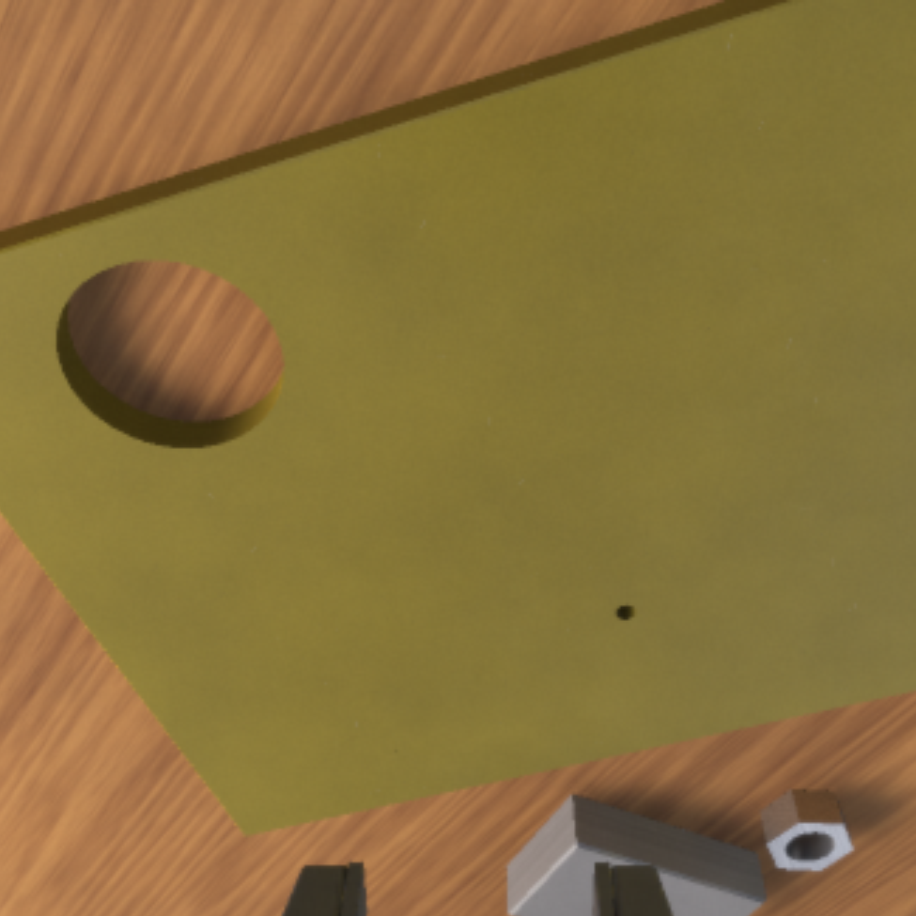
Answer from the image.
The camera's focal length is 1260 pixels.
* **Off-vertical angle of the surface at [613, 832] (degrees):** 0°
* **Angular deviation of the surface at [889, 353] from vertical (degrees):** 90°
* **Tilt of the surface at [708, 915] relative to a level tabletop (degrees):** 0°
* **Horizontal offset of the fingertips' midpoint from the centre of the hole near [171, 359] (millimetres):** 54 mm
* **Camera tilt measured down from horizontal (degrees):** 52°
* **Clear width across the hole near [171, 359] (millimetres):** 39 mm
